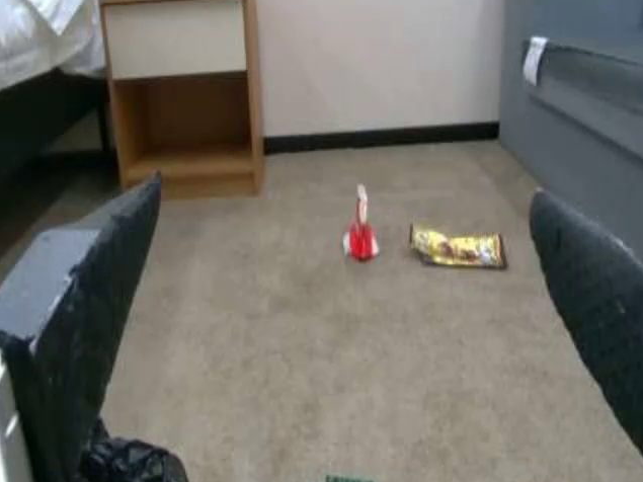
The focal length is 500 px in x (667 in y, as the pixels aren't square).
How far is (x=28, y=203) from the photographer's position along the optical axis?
4.732ft

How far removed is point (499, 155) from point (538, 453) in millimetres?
1091

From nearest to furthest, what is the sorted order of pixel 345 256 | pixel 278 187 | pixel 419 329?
pixel 419 329 → pixel 345 256 → pixel 278 187

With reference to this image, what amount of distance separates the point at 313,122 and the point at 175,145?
473 millimetres

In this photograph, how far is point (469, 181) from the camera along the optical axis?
147.2 centimetres

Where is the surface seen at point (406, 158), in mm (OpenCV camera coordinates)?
(282, -208, 1652)

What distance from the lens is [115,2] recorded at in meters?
1.257

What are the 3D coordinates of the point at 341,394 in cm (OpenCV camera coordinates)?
(3.1, 18.0, 78.9)

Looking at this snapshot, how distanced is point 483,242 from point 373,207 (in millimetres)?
329

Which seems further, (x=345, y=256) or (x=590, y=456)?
(x=345, y=256)

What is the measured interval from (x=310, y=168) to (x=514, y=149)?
66.4 cm

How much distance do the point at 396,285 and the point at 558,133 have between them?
58.0 cm

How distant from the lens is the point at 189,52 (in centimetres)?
130.7

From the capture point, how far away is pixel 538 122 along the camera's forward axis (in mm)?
1401

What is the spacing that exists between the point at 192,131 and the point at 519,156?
3.482 ft

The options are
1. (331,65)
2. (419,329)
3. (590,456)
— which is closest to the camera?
(590,456)

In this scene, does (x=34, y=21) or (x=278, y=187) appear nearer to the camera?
(x=34, y=21)

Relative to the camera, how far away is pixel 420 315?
953 mm

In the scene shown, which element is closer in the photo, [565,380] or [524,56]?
[565,380]

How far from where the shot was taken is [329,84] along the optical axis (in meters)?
1.694

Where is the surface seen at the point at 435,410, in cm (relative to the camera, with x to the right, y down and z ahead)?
(17.1, 19.0, 75.8)

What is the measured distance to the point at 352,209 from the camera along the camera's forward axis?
4.446ft

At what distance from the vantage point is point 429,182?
1483 millimetres
